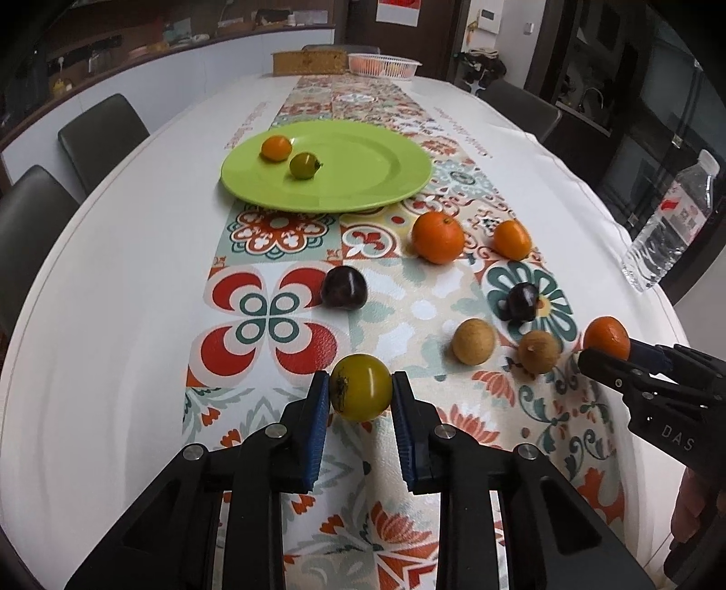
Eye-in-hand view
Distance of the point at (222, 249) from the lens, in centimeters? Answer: 20 centimeters.
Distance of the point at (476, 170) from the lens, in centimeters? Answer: 31 centimeters.
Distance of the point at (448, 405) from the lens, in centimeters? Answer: 14 centimeters.
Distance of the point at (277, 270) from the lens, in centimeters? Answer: 19 centimeters.
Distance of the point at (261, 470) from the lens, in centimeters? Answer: 6 centimeters.
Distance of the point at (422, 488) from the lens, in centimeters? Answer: 7 centimeters.
